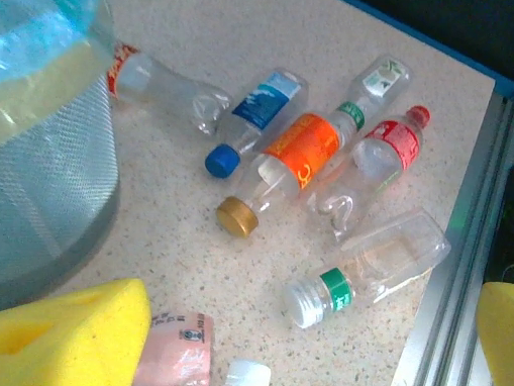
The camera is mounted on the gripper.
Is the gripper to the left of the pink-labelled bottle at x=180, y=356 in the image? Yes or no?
no
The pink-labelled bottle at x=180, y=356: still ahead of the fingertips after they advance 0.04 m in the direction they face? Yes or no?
yes
